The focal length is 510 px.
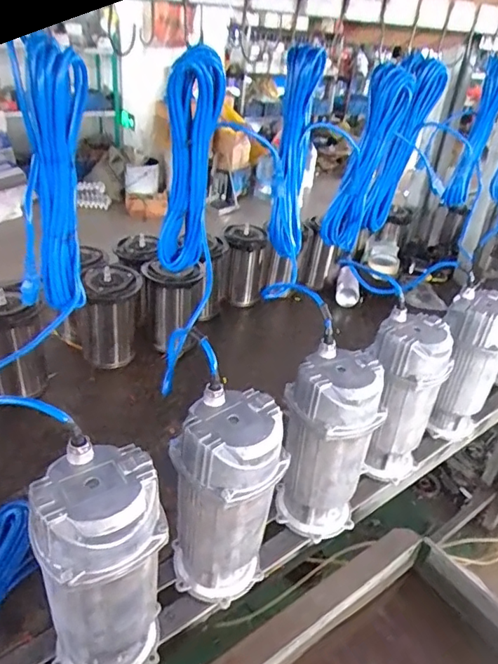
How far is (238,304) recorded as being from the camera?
1479 millimetres

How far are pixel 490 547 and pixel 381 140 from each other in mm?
1489

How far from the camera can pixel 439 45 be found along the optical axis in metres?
1.225

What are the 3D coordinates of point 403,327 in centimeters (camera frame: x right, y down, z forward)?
(26.0, -0.8, 86.3)

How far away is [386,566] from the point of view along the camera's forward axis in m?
0.833

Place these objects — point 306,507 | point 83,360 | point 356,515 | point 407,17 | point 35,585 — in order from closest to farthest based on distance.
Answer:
point 35,585 → point 306,507 → point 356,515 → point 407,17 → point 83,360

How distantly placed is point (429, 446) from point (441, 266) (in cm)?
86.2

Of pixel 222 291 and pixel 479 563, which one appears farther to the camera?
pixel 479 563

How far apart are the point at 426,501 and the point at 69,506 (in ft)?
6.061

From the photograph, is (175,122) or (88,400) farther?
(88,400)

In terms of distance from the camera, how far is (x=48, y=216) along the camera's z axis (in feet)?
2.349

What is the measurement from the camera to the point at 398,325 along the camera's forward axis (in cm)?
87.1

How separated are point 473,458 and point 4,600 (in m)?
1.761

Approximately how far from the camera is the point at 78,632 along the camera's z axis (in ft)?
1.816

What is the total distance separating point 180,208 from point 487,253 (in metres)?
1.262

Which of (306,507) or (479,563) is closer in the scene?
(306,507)

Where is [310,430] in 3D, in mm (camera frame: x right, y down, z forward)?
(88, 142, 738)

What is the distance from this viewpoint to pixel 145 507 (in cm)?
51.9

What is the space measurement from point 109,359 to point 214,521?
24.90 inches

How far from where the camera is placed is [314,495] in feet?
2.578

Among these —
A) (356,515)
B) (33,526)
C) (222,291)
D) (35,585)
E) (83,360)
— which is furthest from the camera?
(222,291)

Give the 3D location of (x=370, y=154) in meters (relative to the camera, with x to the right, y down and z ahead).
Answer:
(0.248, -0.363, 1.048)

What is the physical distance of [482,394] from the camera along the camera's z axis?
1023 mm
